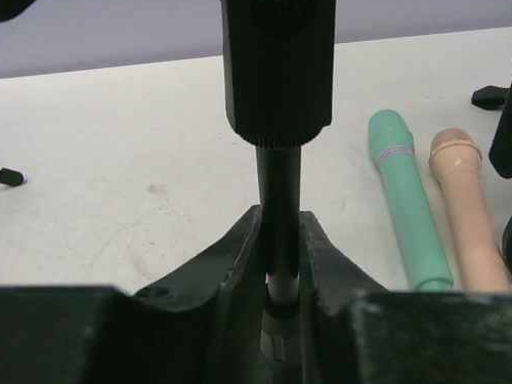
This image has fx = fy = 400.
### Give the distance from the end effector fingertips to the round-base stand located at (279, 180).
0.041 m

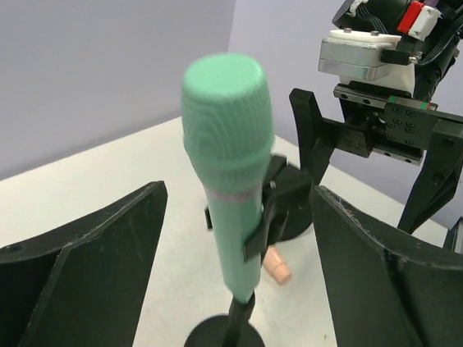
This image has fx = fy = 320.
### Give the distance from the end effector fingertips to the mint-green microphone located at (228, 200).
0.022 m

